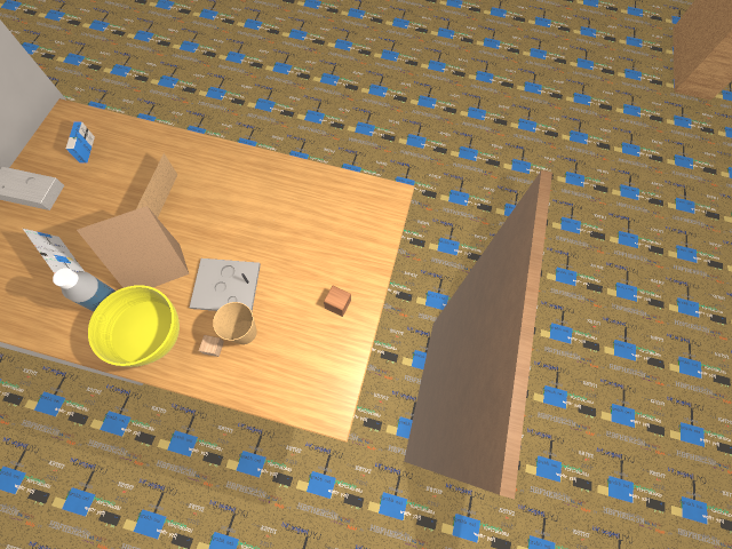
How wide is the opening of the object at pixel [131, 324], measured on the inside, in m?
0.131 m
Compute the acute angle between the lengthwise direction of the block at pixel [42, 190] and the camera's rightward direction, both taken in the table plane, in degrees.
12°
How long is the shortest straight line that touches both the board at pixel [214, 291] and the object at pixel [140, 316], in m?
0.023 m
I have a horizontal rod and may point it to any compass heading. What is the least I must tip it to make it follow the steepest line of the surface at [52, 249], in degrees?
69°
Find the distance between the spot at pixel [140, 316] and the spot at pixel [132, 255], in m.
0.112 m
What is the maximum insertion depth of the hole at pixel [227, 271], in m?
0.007 m
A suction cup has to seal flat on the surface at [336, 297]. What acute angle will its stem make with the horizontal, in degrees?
90°
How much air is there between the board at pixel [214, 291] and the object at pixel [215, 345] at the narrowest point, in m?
0.052 m
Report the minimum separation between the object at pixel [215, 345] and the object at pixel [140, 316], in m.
0.046 m
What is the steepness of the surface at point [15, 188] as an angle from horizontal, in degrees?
0°
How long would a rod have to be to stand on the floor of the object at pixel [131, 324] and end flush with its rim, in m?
0.050 m
